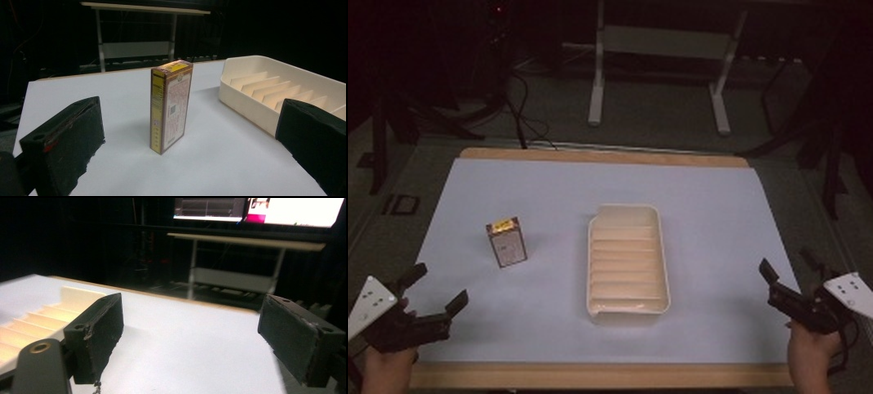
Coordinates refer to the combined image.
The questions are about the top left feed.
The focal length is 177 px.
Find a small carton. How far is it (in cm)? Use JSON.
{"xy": [171, 106], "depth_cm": 22.5}
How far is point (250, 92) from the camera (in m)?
0.349
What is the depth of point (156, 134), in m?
0.238
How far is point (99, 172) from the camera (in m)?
0.213
